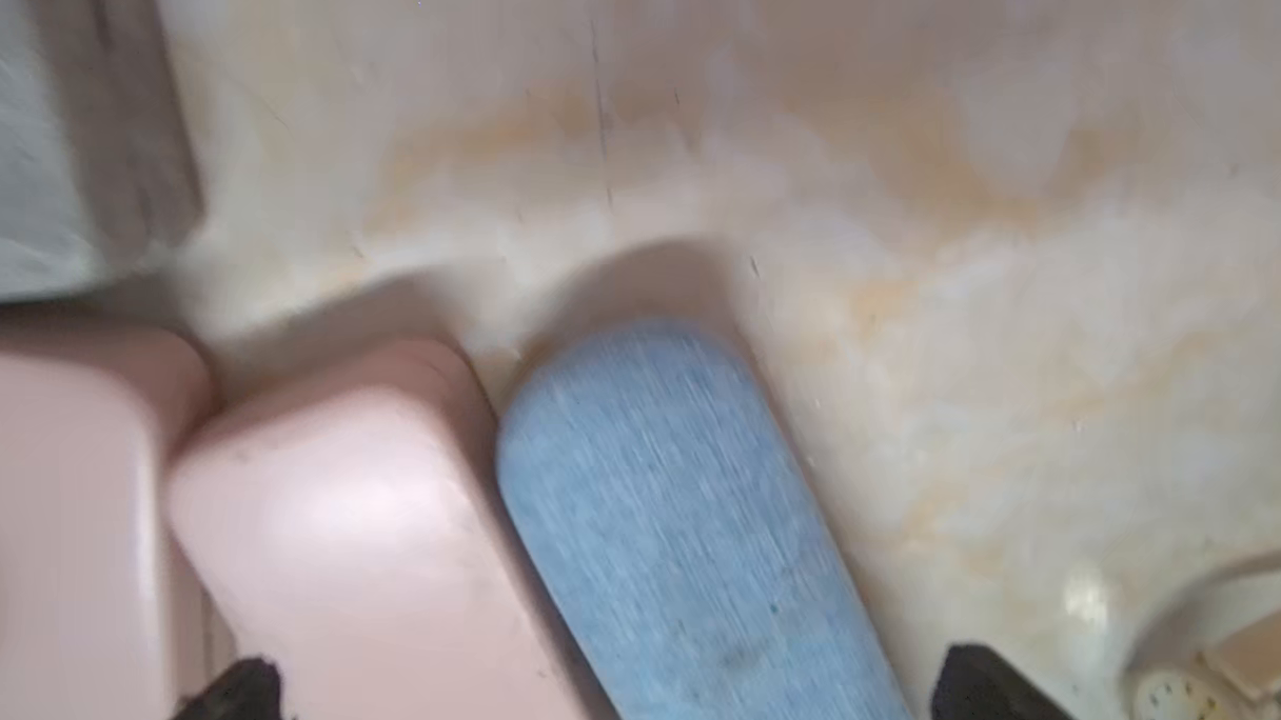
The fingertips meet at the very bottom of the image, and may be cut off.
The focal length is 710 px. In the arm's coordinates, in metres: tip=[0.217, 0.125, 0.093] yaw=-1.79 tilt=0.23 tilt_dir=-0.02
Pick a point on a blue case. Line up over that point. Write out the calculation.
Blue case: at (650, 478)
Spot straight below the gripper: (621, 504)
Error right in the picture ~ 0.006 m
Error up in the picture ~ 0.005 m
Picture right, in the arm's axes = (cos(yaw), sin(yaw)) = (cos(-1.79), sin(-1.79)) = (-0.217, -0.976)
Picture up, in the arm's axes = (-sin(yaw), cos(yaw)) = (0.976, -0.217)
Move = error right * picture right + error up * picture up = 0.006 * (-0.217, -0.976) + 0.005 * (0.976, -0.217) = (0.004, -0.007) m
Goal = tip + move = (0.217, 0.125) + (0.004, -0.007) = (0.221, 0.118) m
Length of the move = sqrt(0.004**2 + (-0.007)**2) = 0.008 m
Lined up to begin with (within 0.02 m)? 0.008 < 0.02, so yes
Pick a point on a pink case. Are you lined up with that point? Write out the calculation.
Pink case: at (335, 500)
Spot straight below the gripper: (621, 504)
Error right in the picture ~ -0.062 m
Error up in the picture ~ -0.002 m
Picture right, in the arm's axes = (cos(yaw), sin(yaw)) = (cos(-1.79), sin(-1.79)) = (-0.217, -0.976)
Picture up, in the arm's axes = (-sin(yaw), cos(yaw)) = (0.976, -0.217)
Move = error right * picture right + error up * picture up = -0.062 * (-0.217, -0.976) + (-0.002) * (0.976, -0.217) = (0.012, 0.061) m
Goal = tip + move = (0.217, 0.125) + (0.012, 0.061) = (0.229, 0.186) m
Length of the move = sqrt(0.012**2 + 0.061**2) = 0.062 m
Lined up (within 0.02 m)? 0.062 >= 0.02, so no
